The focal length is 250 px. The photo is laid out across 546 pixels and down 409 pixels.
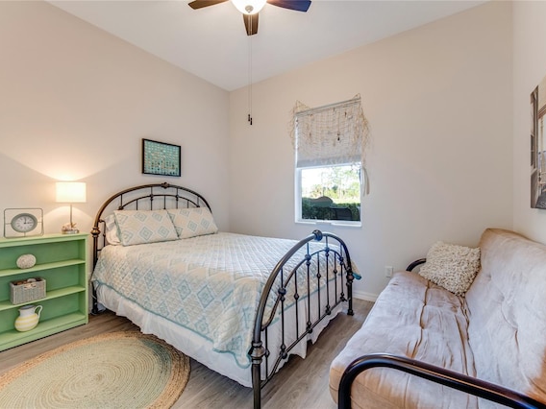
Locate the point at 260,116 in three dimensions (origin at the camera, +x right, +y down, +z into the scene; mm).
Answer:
(-205, -1356, 3854)

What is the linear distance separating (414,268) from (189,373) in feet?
7.71

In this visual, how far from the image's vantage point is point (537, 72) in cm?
177

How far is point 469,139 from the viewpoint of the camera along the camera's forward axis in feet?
8.07

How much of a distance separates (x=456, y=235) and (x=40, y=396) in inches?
138

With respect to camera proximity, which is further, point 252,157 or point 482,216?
point 252,157

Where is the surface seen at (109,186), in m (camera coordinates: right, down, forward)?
(-1.86, -0.20, 2.79)

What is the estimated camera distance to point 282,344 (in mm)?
1608

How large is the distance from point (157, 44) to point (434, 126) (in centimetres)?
326

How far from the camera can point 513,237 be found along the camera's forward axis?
1.78 meters

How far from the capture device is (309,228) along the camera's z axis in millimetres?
3403

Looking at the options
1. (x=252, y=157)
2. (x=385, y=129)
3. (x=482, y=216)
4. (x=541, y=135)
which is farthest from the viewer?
(x=252, y=157)

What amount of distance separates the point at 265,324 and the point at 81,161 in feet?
8.32

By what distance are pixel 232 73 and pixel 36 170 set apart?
8.71ft

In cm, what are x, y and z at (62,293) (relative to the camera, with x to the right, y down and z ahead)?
(-192, 81, 224)

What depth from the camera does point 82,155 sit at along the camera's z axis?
257cm

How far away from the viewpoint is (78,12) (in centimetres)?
246

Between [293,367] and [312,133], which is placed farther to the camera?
[312,133]

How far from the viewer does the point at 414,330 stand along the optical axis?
4.70 ft

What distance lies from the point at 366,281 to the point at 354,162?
1.43 meters

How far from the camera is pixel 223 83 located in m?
3.96

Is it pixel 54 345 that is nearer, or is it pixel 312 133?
pixel 54 345

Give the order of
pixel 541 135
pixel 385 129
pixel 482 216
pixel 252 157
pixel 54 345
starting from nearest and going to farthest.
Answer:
pixel 541 135 < pixel 54 345 < pixel 482 216 < pixel 385 129 < pixel 252 157
